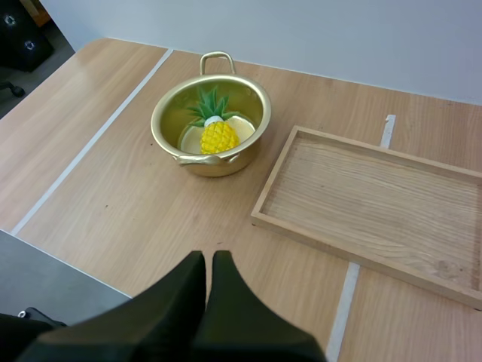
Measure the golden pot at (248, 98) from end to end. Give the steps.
Physical span ≈ 16.0 cm
Endpoints: (178, 84), (252, 158)
Span in pixels = √((252 − 178)² + (158 − 84)²) = 105 px
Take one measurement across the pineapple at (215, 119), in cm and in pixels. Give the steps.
Physical span ≈ 6.7 cm
Endpoints: (190, 123), (231, 117)
Span in pixels = √((231 − 190)² + (123 − 117)²) = 41 px
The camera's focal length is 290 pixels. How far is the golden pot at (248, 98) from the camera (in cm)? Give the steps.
Depth = focal length × physical span ÷ span in pixels = 290 × 16.0 ÷ 105 = 44.2 cm
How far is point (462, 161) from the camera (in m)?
0.397
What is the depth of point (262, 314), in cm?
6.7
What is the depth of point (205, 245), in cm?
37.5
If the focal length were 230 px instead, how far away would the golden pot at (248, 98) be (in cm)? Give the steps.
Depth = focal length × physical span ÷ span in pixels = 230 × 16.0 ÷ 105 = 35.0 cm
